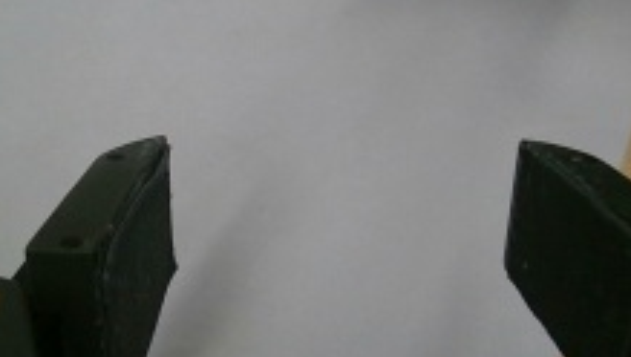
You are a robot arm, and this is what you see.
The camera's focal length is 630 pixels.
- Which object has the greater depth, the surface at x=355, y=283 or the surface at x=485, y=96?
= surface at x=485, y=96
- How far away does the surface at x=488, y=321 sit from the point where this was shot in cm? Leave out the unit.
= 16.9
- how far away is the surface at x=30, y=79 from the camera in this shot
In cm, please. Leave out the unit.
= 15.5
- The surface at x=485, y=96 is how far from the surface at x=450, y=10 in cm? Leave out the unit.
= 3.2
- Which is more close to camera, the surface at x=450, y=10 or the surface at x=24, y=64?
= surface at x=24, y=64
